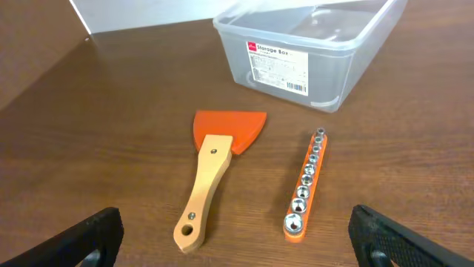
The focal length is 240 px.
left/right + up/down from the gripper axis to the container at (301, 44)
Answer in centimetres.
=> Right: 6.5 centimetres; up: 4.6 centimetres
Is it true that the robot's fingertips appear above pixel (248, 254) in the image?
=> Yes
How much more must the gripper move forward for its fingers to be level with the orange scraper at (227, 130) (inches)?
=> Approximately 7.9 inches
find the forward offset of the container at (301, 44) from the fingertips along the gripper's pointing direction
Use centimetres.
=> Approximately 18.7 centimetres
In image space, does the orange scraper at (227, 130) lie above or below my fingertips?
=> Above
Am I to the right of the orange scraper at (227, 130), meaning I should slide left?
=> Yes
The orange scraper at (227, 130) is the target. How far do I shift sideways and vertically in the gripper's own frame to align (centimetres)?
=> Left: 1.2 centimetres; down: 5.5 centimetres
